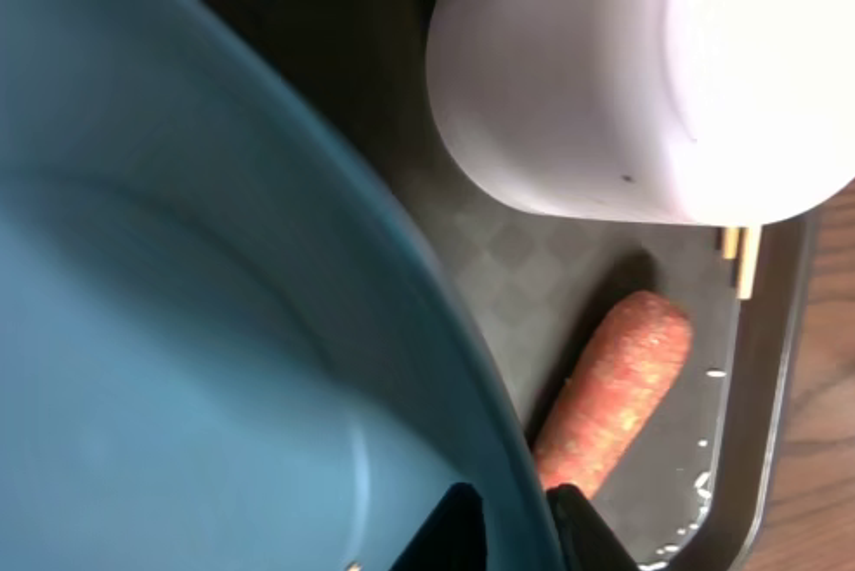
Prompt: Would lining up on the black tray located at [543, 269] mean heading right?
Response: yes

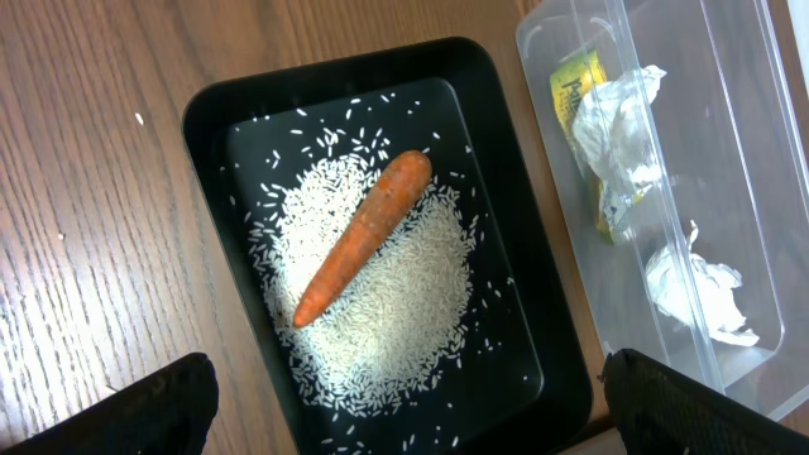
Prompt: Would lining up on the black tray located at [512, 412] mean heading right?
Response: yes

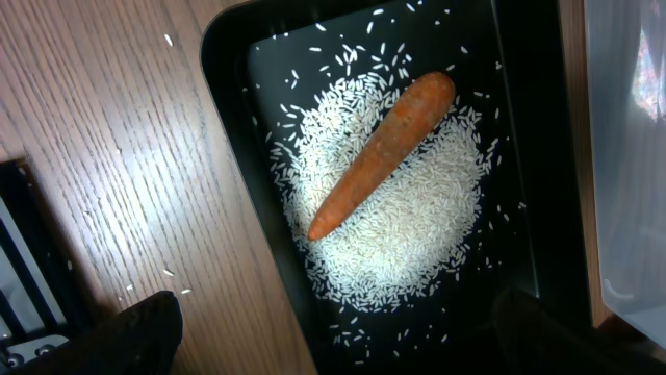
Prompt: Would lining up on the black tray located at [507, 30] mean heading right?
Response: yes

